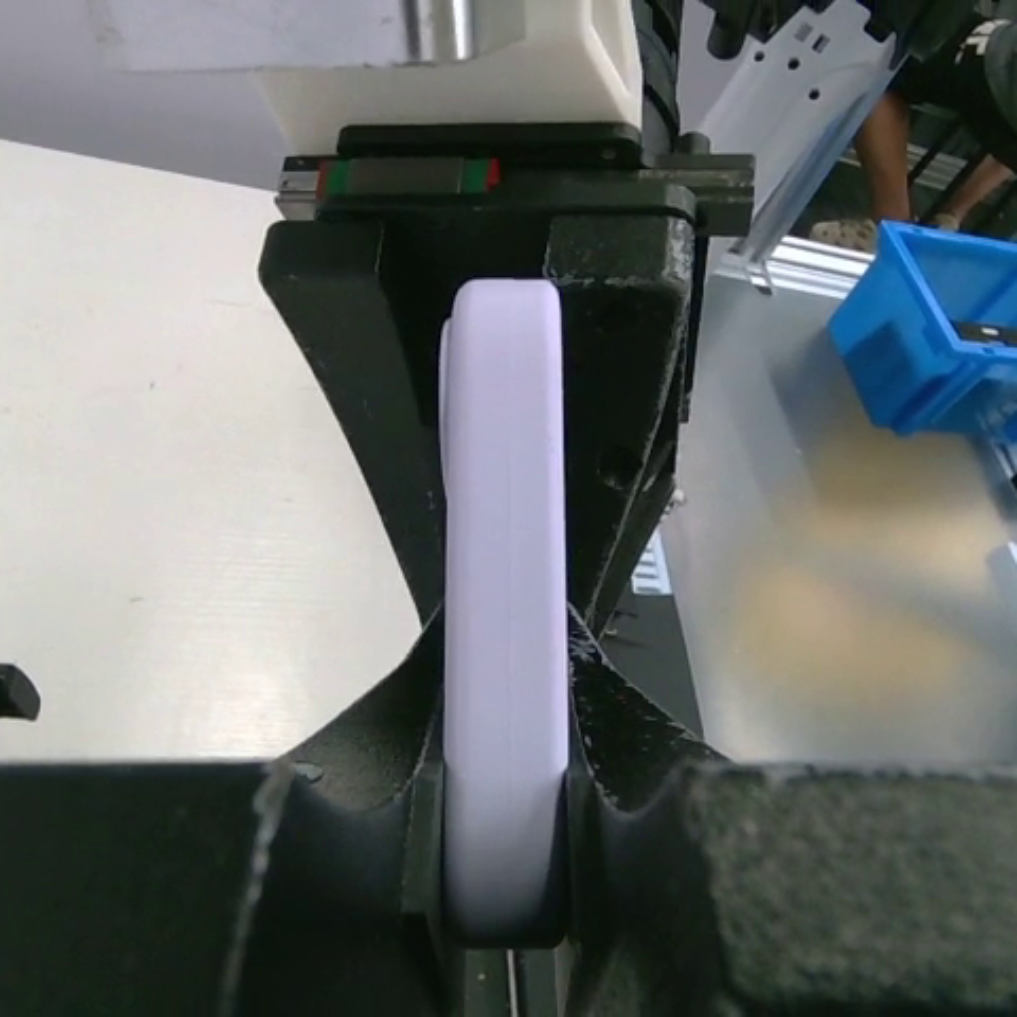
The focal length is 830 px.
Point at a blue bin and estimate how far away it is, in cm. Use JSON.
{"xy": [967, 390], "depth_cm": 70.2}
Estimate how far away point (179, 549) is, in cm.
48.2
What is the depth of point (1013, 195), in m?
2.07
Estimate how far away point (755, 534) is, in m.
0.63
